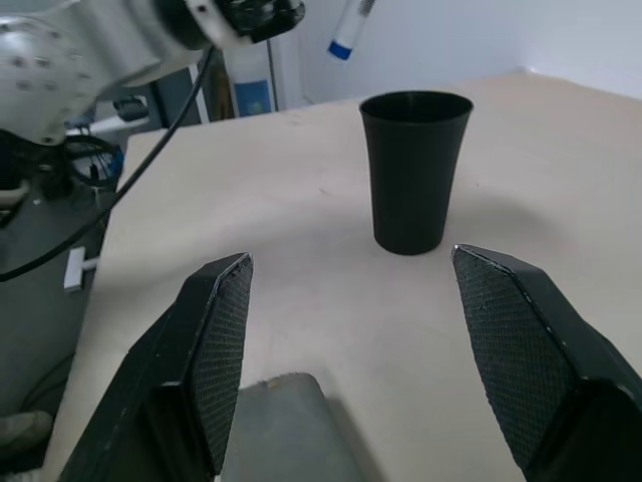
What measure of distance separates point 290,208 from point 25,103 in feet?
0.750

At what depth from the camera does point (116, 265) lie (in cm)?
35.2

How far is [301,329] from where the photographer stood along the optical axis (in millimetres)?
263

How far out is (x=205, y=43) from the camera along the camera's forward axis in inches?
9.38

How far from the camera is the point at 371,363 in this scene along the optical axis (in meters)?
0.237

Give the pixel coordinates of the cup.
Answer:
(415, 171)

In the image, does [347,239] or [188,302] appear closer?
[188,302]

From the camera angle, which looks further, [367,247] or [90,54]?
[367,247]

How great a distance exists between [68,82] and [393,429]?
0.258m

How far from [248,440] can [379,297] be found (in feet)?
0.451

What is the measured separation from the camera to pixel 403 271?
0.987 feet

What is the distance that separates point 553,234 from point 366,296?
16.2 cm

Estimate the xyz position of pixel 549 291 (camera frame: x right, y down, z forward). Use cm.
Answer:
(4.2, 0.9, 7.2)

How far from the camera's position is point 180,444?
6.2 centimetres

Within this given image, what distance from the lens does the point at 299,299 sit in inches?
11.29

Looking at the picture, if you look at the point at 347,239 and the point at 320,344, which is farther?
the point at 347,239

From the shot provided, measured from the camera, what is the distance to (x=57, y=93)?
224 mm

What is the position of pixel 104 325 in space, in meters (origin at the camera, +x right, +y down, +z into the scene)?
(-0.154, 0.062, 0.290)
